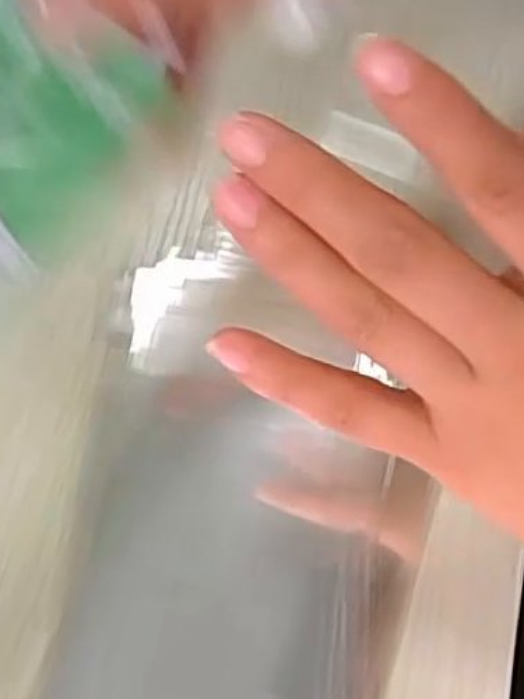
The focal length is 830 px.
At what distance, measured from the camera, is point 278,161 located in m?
0.182

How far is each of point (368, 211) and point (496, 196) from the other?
0.090ft

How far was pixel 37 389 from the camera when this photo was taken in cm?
28.3

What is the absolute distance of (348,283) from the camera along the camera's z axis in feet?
0.624

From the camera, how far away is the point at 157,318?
28.5 centimetres

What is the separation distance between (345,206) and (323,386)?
0.152 feet

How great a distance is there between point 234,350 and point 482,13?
0.663 ft

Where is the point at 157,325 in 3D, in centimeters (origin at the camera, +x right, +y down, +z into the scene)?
(-3.6, -0.9, 28.5)

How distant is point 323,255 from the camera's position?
0.620 ft

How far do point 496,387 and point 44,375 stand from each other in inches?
6.16

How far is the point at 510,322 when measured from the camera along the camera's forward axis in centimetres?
18.7

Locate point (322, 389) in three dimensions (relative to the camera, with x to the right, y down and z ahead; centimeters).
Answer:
(1.4, 0.9, 20.4)

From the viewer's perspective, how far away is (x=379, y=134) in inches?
12.70

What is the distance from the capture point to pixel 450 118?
16.8 centimetres

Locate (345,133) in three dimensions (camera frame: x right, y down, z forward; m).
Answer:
(0.034, -0.087, 0.322)

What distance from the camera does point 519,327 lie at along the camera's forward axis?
0.187 metres
